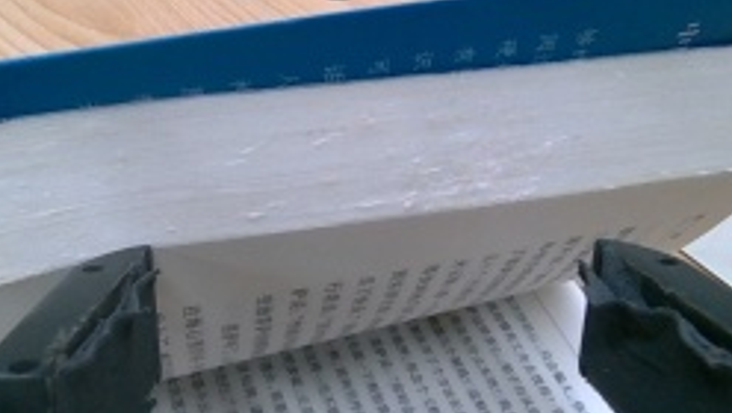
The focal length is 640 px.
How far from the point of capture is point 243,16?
32.5 cm

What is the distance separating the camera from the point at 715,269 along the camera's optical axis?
241 mm

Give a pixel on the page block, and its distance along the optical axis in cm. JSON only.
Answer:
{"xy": [284, 178], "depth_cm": 11.3}

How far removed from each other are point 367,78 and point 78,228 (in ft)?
0.21

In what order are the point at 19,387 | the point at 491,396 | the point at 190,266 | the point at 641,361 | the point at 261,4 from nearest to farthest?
the point at 19,387, the point at 641,361, the point at 190,266, the point at 491,396, the point at 261,4

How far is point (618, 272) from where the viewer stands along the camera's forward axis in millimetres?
92

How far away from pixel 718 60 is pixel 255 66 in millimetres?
108

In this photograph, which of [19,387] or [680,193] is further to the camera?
[680,193]

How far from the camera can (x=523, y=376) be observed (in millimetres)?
205

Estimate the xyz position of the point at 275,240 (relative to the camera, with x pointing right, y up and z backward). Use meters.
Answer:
(-0.015, -0.006, -0.109)

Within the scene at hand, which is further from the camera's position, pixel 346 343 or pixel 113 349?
pixel 346 343

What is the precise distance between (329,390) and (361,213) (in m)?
0.10

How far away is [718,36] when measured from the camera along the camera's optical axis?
0.16 metres

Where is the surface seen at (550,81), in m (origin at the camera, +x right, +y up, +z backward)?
(0.039, 0.027, -0.142)

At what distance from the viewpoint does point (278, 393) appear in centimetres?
19.2

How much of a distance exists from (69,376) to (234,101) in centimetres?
7.2

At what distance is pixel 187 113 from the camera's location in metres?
0.12

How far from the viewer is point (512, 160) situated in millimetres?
124
